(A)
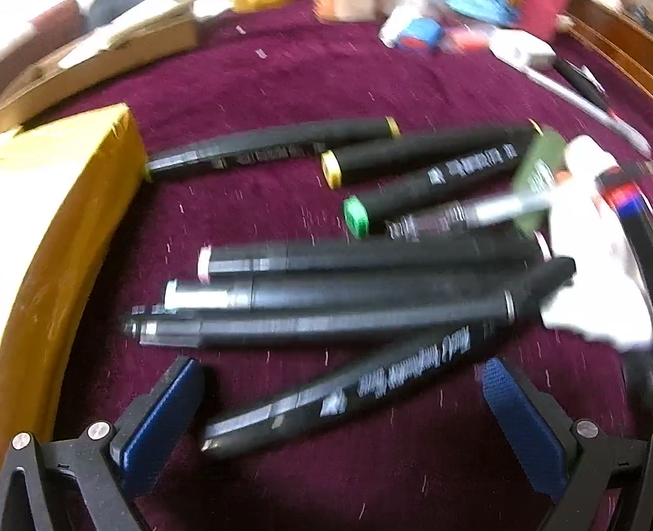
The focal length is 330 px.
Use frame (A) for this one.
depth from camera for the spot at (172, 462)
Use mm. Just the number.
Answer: 93
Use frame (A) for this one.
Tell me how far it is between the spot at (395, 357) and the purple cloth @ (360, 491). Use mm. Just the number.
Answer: 47
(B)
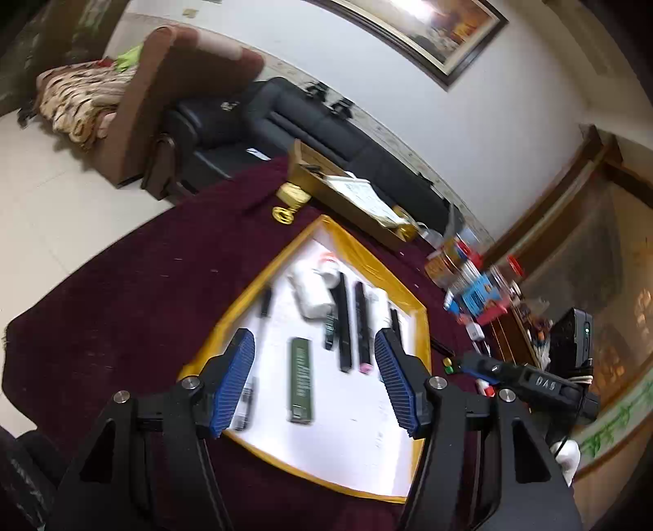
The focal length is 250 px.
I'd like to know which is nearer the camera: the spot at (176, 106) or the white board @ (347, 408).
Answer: white board @ (347, 408)
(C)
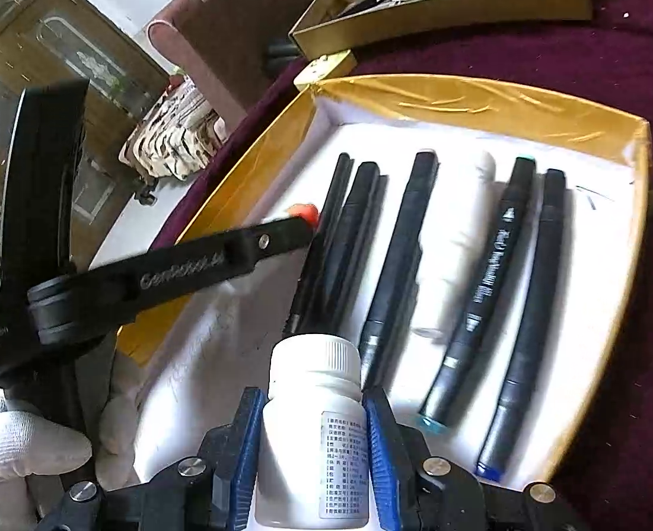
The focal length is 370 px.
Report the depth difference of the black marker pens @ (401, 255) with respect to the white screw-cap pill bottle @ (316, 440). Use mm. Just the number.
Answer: 75
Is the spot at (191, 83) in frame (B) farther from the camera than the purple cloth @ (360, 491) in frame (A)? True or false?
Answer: true
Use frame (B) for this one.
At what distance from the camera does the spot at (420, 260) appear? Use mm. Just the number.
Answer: 680
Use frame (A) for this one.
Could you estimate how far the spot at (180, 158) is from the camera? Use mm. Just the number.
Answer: 159
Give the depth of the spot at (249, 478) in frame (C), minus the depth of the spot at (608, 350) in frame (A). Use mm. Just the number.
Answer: -22
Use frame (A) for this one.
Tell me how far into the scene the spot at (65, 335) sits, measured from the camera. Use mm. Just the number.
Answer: 106
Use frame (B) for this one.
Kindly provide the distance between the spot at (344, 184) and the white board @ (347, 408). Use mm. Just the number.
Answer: 491
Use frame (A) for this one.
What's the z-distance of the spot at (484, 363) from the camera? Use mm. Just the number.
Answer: 108
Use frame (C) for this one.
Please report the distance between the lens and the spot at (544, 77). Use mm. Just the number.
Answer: 201
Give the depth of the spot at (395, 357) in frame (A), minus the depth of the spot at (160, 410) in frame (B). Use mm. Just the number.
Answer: 30
